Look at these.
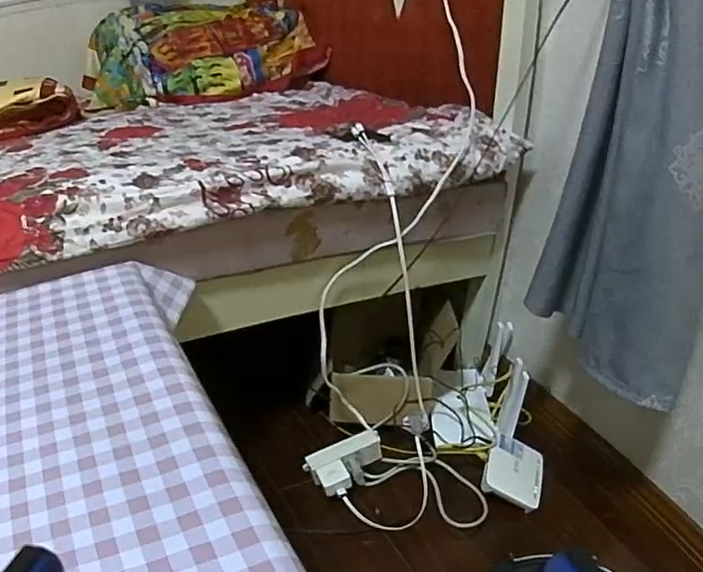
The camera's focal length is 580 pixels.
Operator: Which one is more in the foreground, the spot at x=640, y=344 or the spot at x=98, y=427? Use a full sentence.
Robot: Of the spot at x=640, y=344 and the spot at x=98, y=427, the lower depth value goes to the spot at x=98, y=427.
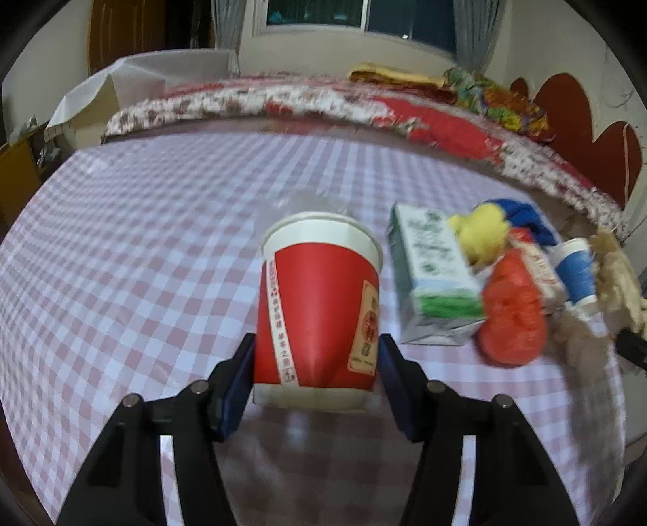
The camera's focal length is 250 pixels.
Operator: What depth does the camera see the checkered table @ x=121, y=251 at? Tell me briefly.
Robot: The checkered table @ x=121, y=251 is at a depth of 20.6 centimeters.
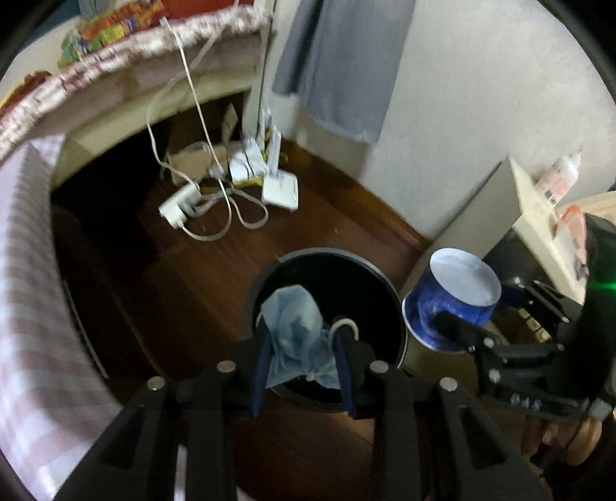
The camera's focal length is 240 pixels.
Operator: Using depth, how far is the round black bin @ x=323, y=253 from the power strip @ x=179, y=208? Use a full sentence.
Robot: The straight-line distance between the round black bin @ x=323, y=253 and the power strip @ x=179, y=208 is 46.8 centimeters.
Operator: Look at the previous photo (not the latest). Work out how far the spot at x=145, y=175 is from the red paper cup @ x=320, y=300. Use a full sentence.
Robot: The red paper cup @ x=320, y=300 lies at a distance from the spot at x=145, y=175 of about 41.1 centimeters.
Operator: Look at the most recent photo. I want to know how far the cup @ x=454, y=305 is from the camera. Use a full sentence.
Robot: By my estimate, the cup @ x=454, y=305 is 13.5 centimeters from the camera.
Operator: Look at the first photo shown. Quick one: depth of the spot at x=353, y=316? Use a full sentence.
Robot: The estimated depth of the spot at x=353, y=316 from the camera is 124.2 centimeters.
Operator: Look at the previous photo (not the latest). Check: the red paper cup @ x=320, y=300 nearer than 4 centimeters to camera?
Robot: no
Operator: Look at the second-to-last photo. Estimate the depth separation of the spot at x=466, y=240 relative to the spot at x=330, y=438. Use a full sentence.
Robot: The depth gap between the spot at x=330, y=438 and the farther spot at x=466, y=240 is 6.9 centimeters.
